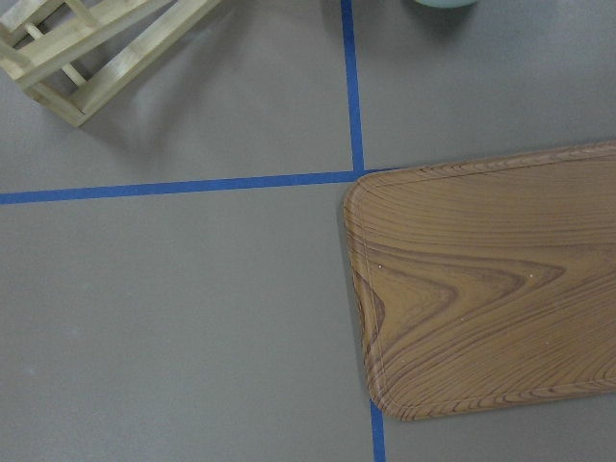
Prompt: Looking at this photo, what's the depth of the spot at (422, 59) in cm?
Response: 41.4 cm

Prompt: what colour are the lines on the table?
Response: Dark blue

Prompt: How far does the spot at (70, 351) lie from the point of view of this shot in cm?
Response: 39.7 cm

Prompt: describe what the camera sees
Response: A grey surface marked with crossing blue lines holds a brown wood-grain tray on the right, with part of a pale wooden rack at the top left and the edge of a pale greenish round item at the top.

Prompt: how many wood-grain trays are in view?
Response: There is one wood-grain tray.

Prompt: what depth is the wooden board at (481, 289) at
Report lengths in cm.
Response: 38.8 cm

